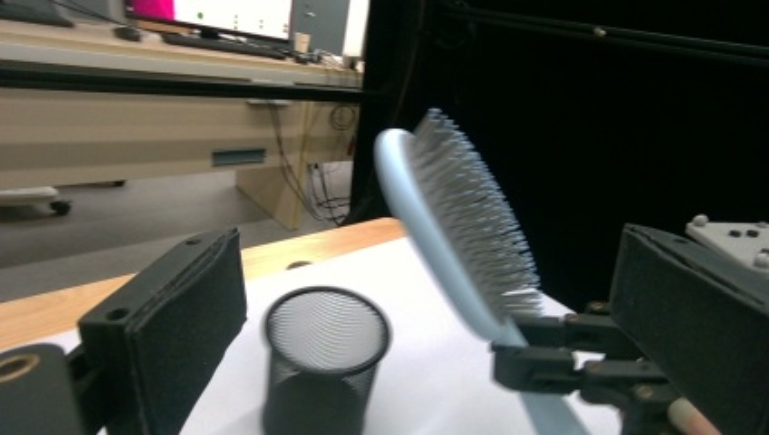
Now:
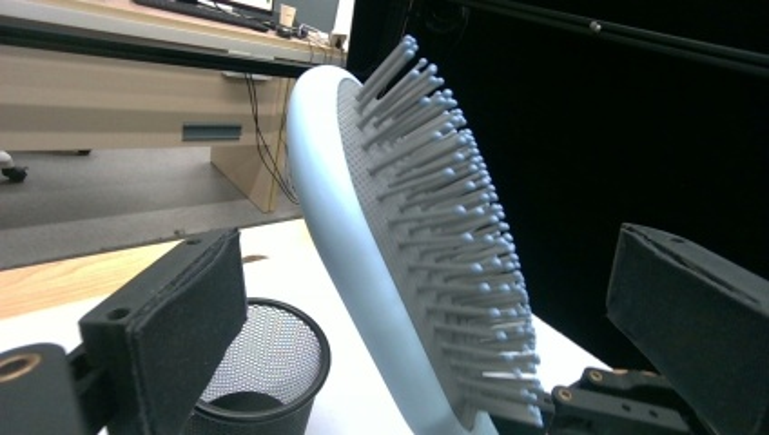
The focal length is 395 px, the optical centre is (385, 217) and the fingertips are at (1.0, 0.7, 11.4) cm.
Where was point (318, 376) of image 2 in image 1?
[382, 345]
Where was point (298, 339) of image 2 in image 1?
[361, 317]
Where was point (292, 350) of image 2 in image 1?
[356, 327]
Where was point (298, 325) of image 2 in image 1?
[360, 306]
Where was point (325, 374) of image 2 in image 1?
[388, 343]
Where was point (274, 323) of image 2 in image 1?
[337, 306]
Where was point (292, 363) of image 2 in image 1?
[357, 338]
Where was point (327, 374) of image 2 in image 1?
[390, 342]
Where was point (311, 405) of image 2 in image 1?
[376, 369]
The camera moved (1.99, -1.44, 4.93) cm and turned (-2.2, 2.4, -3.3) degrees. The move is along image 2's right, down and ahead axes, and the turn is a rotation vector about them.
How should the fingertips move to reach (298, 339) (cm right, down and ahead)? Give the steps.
Match in image 1: (361, 317)
Lens distortion: small
With the camera's turn undone = (361, 317) rotated by (2.2, -2.4, 3.3) degrees = (339, 299)
Disparity in x = 339 - 298 = 41 px
Pixels from centre = 339 - 385 = -46 px
Depth = (focal length · move right - pixels from centre · move ahead) / disparity = (395 · 1.99 - (-46) · 4.93) / 41 = (786.05 - (-226.78)) / 41 = 1012.83 / 41 = 24.7 cm
Right of the camera = (x - centre x) · depth / focal length = (298 - 385) · 24.7 / 395 = -5.4 cm
Down from the camera = (y - centre y) · depth / focal length = (339 - 217) · 24.7 / 395 = 7.6 cm
From the fingertips = (right, down, depth) - fingertips = (-5.4, 7.6, 24.7) - (1.0, 0.7, 11.4) = (-6.4, 6.9, 13.3) cm
Between the fingers? no
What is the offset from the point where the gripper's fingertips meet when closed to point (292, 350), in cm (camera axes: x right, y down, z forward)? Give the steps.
Match in image 1: (356, 327)
Lens distortion: small
With the camera's turn undone = (356, 327) rotated by (2.2, -2.4, 3.3) degrees = (334, 309)
Disparity in x = 334 - 292 = 42 px
Pixels from centre = 334 - 385 = -51 px
Depth = (focal length · move right - pixels from centre · move ahead) / disparity = (395 · 1.99 - (-51) · 4.93) / 42 = (786.05 - (-251.43)) / 42 = 1037.48 / 42 = 24.7 cm
Right of the camera = (x - centre x) · depth / focal length = (292 - 385) · 24.7 / 395 = -5.8 cm
Down from the camera = (y - centre y) · depth / focal length = (350 - 217) · 24.7 / 395 = 8.3 cm
From the fingertips = (right, down, depth) - fingertips = (-5.8, 8.3, 24.7) - (1.0, 0.7, 11.4) = (-6.8, 7.6, 13.3) cm
Between the fingers? no
